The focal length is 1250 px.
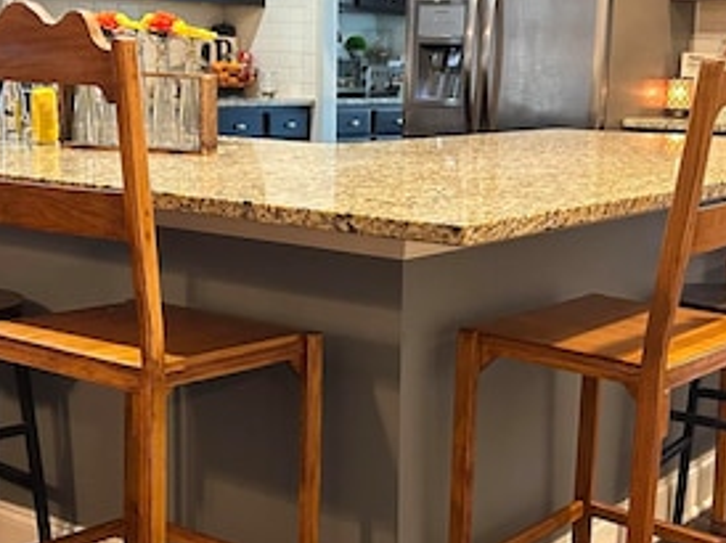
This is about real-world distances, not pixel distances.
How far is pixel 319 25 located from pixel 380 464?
4.72 meters

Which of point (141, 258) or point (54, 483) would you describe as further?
point (54, 483)

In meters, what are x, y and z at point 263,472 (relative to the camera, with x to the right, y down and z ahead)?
(-0.18, 0.36, 2.20)

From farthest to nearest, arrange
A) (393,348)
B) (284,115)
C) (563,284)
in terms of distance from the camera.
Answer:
(284,115) > (563,284) > (393,348)

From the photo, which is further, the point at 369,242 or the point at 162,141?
the point at 162,141

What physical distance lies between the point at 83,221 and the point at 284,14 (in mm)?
5008

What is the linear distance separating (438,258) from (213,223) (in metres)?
0.38

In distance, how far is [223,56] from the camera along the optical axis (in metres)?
6.54

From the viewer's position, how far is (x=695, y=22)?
17.4 feet

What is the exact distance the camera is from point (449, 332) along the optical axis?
2090 mm

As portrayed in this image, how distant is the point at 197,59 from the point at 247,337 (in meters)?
0.87

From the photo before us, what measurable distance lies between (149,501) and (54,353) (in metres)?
0.27

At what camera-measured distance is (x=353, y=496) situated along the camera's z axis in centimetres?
210

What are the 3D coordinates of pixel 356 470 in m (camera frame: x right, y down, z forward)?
(-0.01, 0.33, 2.09)

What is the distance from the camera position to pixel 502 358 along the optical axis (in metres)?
2.16

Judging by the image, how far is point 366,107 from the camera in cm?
694

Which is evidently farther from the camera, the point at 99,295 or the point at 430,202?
the point at 99,295

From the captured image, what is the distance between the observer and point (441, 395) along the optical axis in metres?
2.09

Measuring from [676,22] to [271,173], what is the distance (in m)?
3.53

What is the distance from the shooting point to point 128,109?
5.36ft

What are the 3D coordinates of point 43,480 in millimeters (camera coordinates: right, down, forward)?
(-639, 419, 2499)

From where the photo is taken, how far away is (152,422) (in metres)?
1.73

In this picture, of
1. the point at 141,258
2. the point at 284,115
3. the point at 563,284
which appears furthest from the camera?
the point at 284,115
